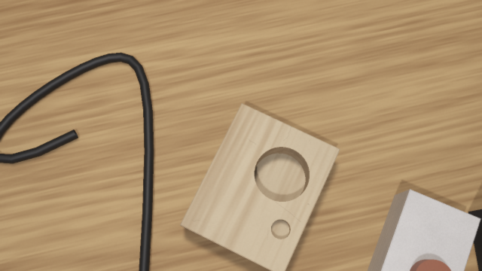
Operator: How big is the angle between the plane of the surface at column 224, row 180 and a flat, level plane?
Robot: ~0 degrees
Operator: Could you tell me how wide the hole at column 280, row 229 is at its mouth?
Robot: ~0.4 inches
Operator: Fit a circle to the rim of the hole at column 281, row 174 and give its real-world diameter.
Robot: ~1.2 inches
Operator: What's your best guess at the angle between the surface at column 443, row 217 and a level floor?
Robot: ~0 degrees
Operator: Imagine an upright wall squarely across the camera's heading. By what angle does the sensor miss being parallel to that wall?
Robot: ~77 degrees
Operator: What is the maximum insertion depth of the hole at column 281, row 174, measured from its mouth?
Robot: ~0.7 inches
